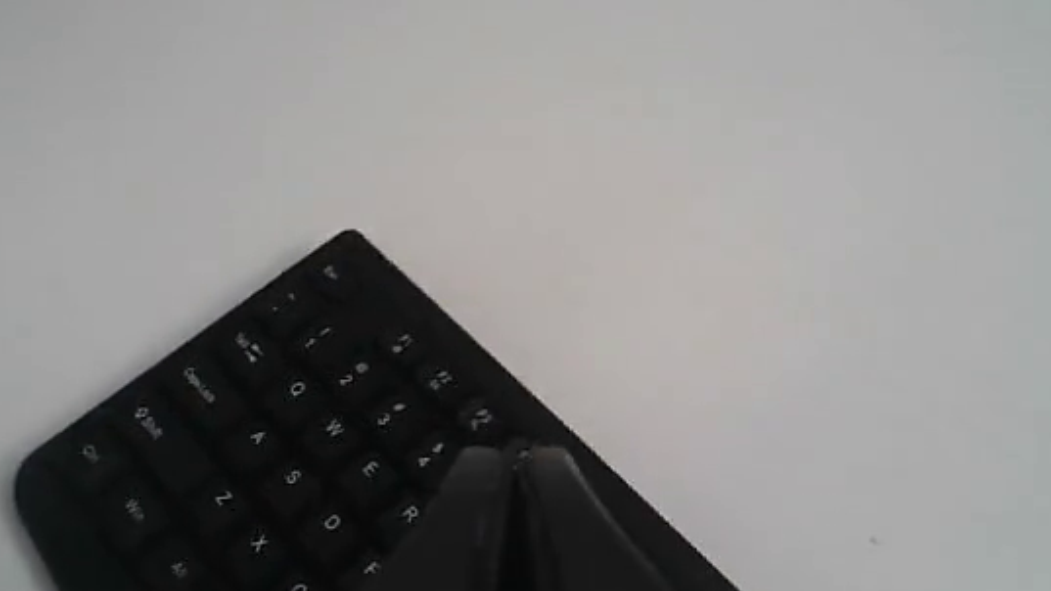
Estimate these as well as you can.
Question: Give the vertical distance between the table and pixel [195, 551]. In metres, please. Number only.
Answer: 0.017

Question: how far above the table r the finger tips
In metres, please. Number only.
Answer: 0.177

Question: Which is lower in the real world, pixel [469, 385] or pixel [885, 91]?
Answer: pixel [885, 91]

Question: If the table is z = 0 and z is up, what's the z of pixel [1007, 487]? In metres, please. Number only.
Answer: 0.000

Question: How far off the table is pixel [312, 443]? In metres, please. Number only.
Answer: 0.020

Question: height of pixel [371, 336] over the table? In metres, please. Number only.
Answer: 0.020

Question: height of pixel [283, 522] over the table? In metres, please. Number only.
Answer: 0.019

